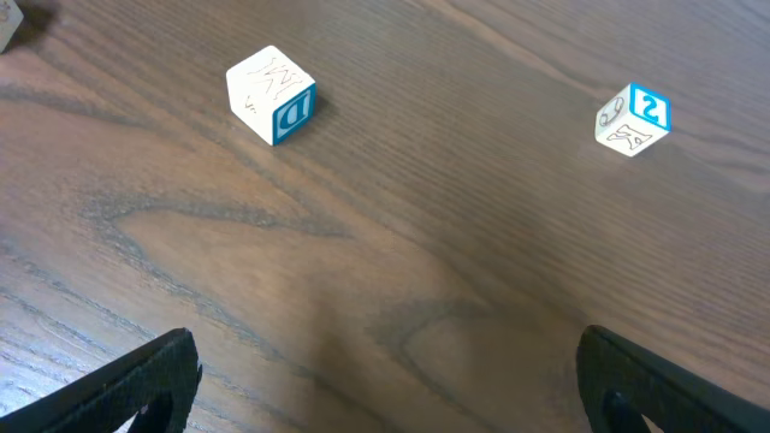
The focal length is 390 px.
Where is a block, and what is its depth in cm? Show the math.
Pixel: (634, 116)
Edges: (614, 99), (653, 143)
Span in pixels = √((653 - 614)² + (143 - 99)²) = 59 px
Actual span ≈ 3.7 cm
Distance = focal length × actual span / span in pixels = 390 × 3.7 / 59 = 24.5 cm
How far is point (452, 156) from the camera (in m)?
0.228
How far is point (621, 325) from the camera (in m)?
0.209
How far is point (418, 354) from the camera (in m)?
0.177
